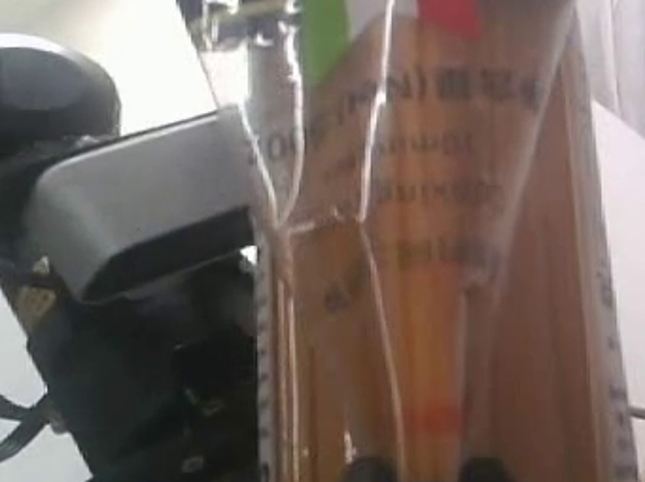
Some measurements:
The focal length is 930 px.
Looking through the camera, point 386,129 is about 4.6 inches away.
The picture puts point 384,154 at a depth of 4.6 inches.
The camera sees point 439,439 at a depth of 4.3 inches.
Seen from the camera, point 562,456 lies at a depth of 4.7 inches.
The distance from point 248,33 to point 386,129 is 1.0 inches.
